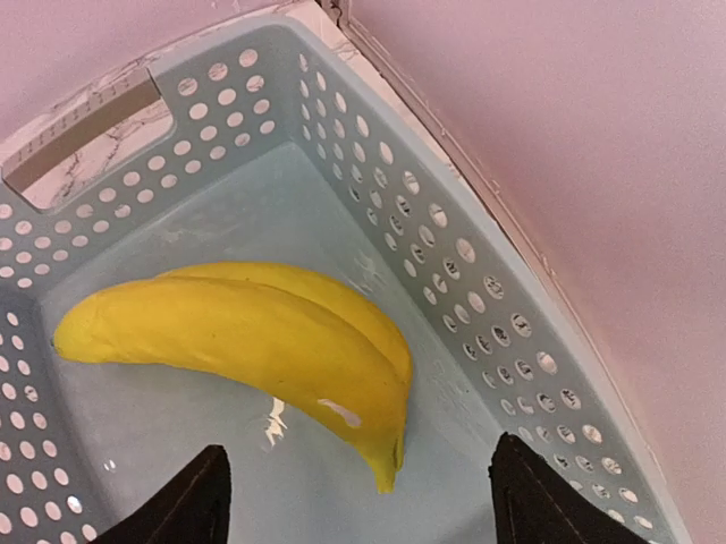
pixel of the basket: x=454, y=261
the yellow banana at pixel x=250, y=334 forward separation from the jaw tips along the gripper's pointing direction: 3.0 cm
